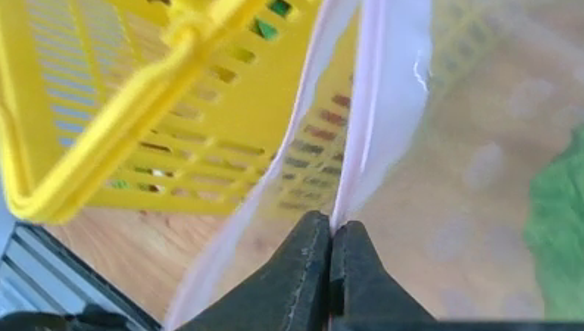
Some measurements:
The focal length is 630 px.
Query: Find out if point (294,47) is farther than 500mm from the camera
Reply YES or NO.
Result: NO
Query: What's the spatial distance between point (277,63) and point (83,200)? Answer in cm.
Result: 13.0cm
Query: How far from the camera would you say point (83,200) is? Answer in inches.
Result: 14.0in
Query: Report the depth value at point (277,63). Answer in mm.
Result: 359mm
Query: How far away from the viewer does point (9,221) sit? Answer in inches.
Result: 33.0in
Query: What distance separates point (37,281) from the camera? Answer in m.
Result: 0.781m
